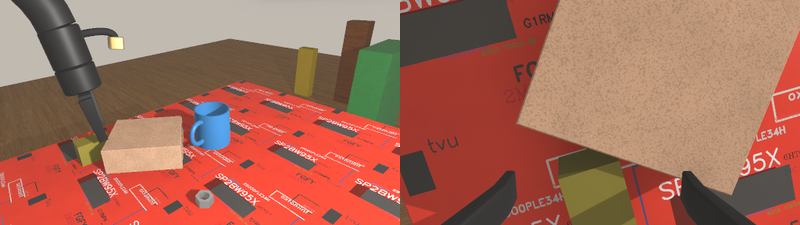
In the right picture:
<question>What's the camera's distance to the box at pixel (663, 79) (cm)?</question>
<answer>~16.1 cm</answer>
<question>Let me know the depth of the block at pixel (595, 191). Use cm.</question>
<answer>~17.2 cm</answer>
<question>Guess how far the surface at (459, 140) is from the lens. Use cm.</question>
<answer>~20.3 cm</answer>
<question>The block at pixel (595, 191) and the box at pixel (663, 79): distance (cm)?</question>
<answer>~7.1 cm</answer>
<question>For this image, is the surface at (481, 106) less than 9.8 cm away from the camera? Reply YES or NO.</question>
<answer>NO</answer>
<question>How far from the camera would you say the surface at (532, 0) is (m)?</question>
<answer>~0.198 m</answer>
